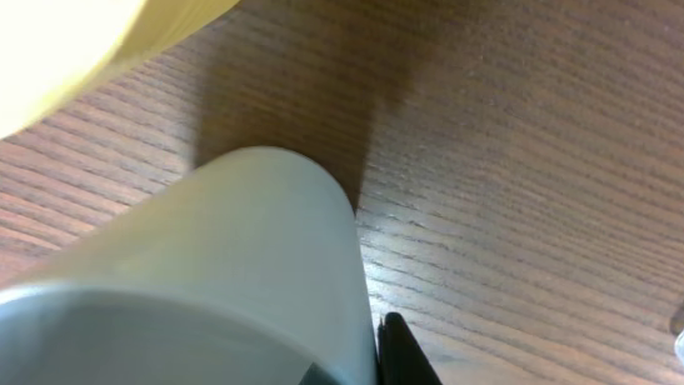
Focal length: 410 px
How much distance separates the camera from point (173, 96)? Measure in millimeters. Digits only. 128
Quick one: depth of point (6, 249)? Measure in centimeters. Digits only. 15.5
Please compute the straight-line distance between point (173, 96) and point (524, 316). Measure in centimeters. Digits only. 15.1
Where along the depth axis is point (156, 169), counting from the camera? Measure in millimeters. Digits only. 139
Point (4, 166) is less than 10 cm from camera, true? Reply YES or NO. NO
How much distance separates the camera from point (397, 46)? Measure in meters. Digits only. 0.118
